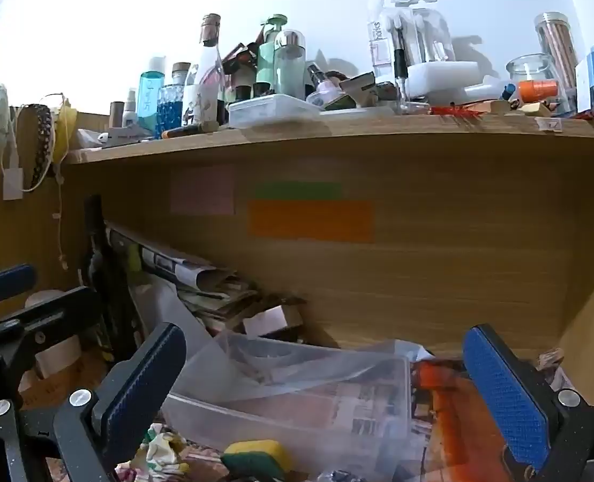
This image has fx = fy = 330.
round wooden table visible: False
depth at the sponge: 10.1 inches
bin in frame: True
